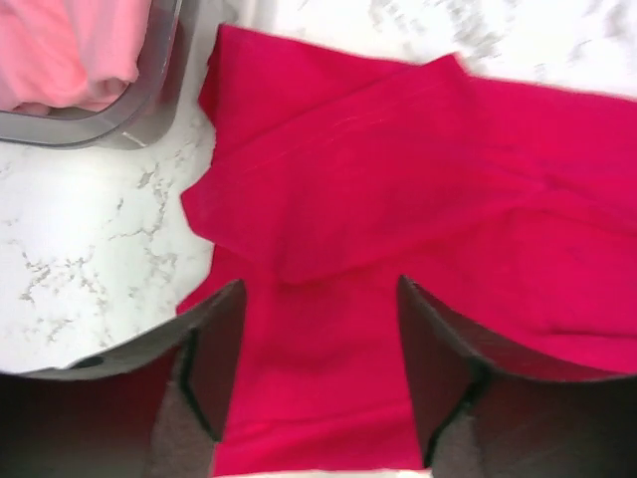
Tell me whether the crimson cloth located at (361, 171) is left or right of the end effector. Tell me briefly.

Right, as far as I can tell.

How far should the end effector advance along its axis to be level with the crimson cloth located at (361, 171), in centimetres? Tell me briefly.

Approximately 10.2 centimetres.

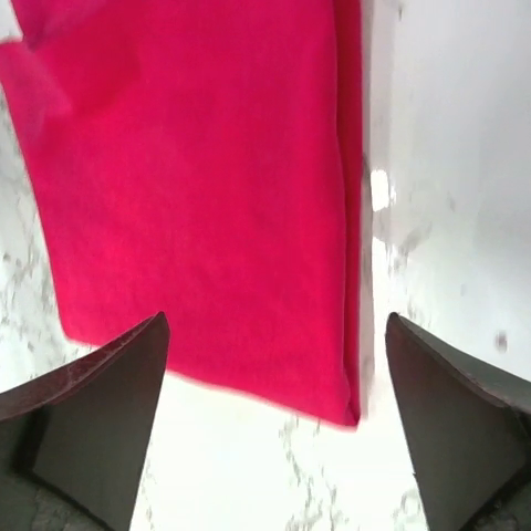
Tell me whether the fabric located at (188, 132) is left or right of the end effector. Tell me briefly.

Left, as far as I can tell.

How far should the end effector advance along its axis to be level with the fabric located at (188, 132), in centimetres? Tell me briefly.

Approximately 11.9 centimetres.

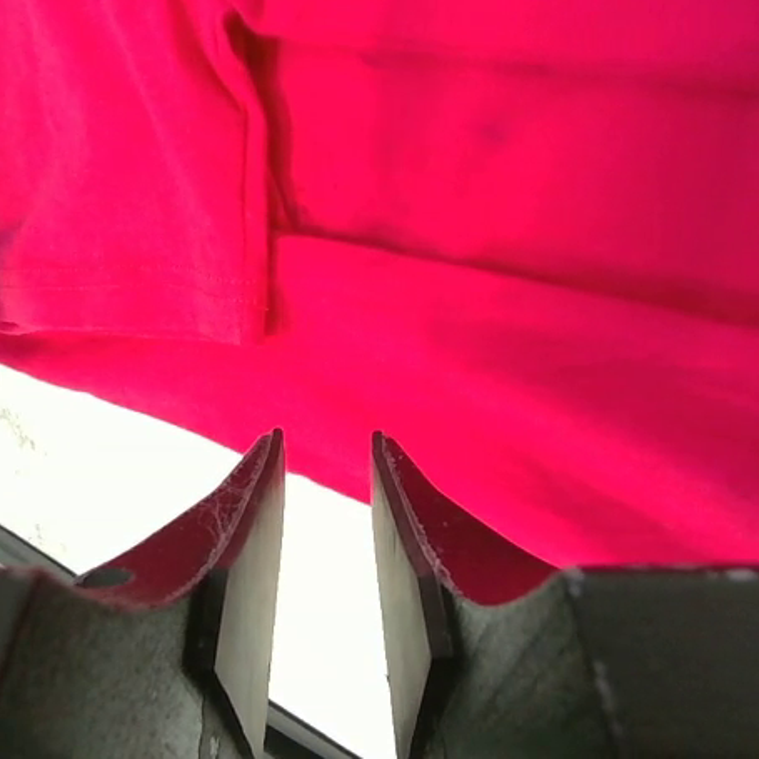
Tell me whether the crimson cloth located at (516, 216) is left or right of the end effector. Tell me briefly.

Right, as far as I can tell.

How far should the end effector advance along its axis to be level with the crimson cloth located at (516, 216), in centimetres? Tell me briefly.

Approximately 4.7 centimetres.

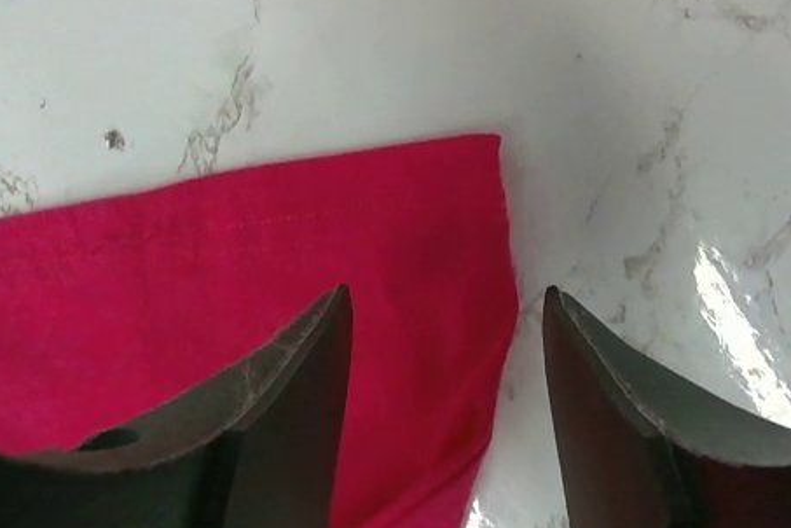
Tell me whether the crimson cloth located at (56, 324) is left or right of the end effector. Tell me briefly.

Left, as far as I can tell.

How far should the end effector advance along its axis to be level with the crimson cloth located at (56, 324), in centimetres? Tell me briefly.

Approximately 2.1 centimetres.

